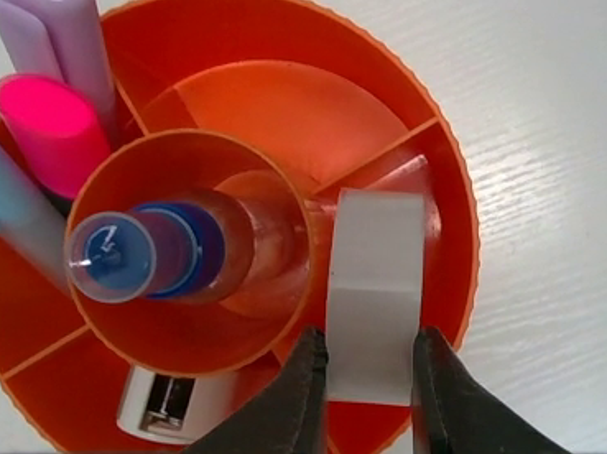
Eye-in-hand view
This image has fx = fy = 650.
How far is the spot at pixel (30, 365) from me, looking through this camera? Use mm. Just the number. 200
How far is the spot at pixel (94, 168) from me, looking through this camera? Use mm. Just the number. 176
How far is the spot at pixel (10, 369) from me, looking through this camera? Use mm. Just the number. 197
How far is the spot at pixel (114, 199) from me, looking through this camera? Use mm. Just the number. 173
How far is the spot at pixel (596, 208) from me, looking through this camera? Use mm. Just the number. 262
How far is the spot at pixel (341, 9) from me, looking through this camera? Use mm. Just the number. 276
